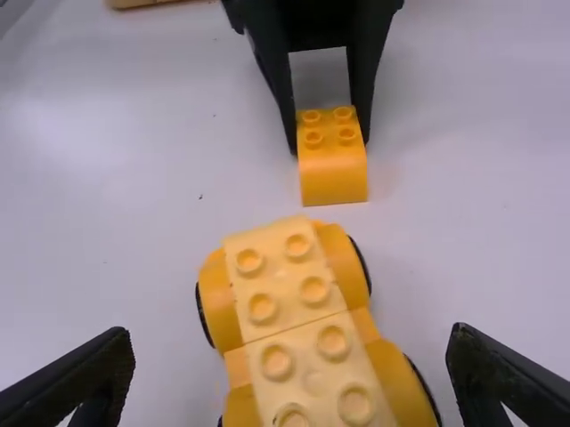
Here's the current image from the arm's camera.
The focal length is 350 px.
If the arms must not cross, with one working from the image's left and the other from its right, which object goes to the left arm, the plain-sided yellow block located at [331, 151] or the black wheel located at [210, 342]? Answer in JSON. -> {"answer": "the black wheel"}
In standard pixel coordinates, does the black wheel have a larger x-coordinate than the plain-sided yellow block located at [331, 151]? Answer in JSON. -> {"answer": "no"}
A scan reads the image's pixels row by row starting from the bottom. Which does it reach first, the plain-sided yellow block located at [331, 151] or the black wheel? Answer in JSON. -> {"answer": "the black wheel"}
